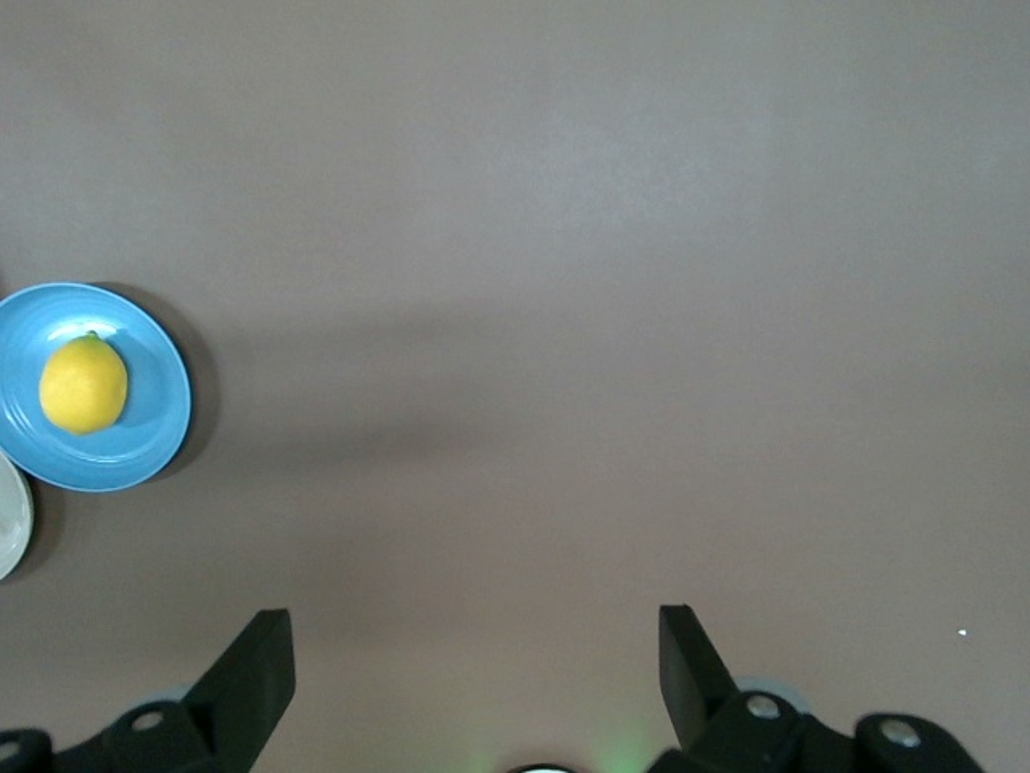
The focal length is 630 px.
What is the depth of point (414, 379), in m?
0.602
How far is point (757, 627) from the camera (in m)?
0.671
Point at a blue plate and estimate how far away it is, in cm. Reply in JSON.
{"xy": [155, 429], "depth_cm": 59.3}
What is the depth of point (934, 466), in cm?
63.2
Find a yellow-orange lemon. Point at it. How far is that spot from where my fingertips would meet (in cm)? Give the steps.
Where the fingertips would meet: at (478, 615), depth: about 16.4 cm
Yellow-orange lemon: at (82, 382), depth: about 52.8 cm
Forward = object depth - fingertip depth = 52.8 - 16.4 = 36.4 cm
Right of the fingertips: about -36.2 cm
Down from the fingertips: about -6.5 cm
Straight-line distance = sqrt(forward^2 + right^2 + down^2) = sqrt(36.4^2 + (-36.2)^2 + (-6.5)^2) = 51.7 cm
